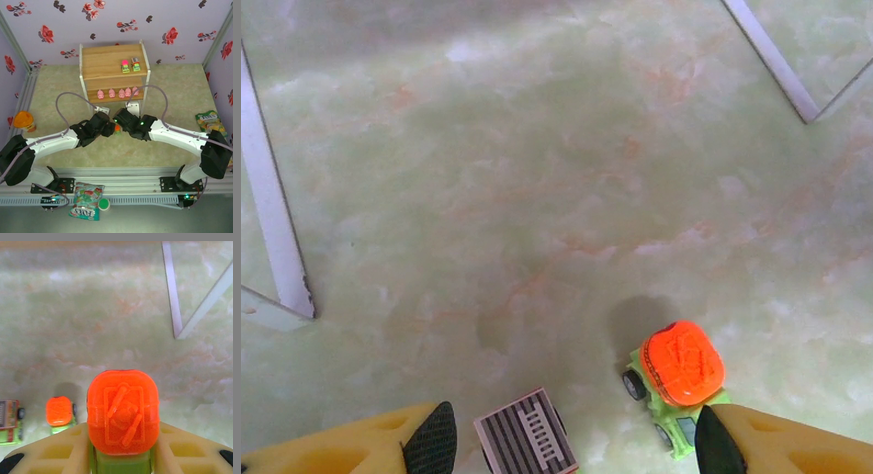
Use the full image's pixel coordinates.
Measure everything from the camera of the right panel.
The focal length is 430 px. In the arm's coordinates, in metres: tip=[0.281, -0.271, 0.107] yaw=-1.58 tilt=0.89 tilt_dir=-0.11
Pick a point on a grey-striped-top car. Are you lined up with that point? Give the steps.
Grey-striped-top car: pixel (532, 445)
Going straight down, the gripper lands at: (558, 409)
Offset right in the picture ≈ -0.009 m
Offset up in the picture ≈ -0.011 m
Picture right, in the arm's axes = (cos(yaw), sin(yaw)) = (cos(-1.58), sin(-1.58)) = (-0.009, -1.000)
Picture up, in the arm's axes = (-sin(yaw), cos(yaw)) = (1.000, -0.009)
Move = offset right · picture right + offset up · picture up = -0.009 · (-0.009, -1.000) + (-0.011) · (1.000, -0.009) = (-0.011, 0.009) m
Target = tip + move = (0.281, -0.271) + (-0.011, 0.009) = (0.270, -0.262) m
Length of the move = √((-0.011)² + 0.009²) = 0.014 m
Lined up (within 0.02 m)? 0.014 < 0.02, so yes
